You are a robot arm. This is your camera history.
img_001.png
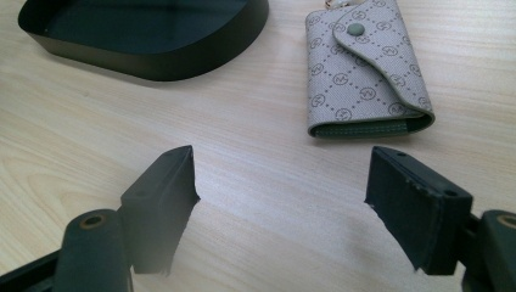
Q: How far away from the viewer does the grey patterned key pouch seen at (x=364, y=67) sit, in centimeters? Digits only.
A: 15.2
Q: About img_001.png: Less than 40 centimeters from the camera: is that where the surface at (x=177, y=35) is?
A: yes
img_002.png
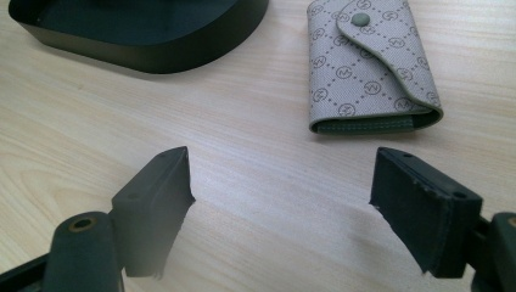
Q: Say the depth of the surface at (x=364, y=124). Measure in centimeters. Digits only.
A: 14.3
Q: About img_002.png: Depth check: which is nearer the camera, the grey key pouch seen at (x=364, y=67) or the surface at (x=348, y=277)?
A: surface at (x=348, y=277)
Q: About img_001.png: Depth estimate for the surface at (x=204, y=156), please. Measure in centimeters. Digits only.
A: 17.4
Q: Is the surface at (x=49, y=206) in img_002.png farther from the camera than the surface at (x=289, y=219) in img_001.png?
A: yes
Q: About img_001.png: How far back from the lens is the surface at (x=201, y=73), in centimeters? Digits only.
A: 21.5
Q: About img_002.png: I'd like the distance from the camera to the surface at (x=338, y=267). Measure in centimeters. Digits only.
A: 12.1
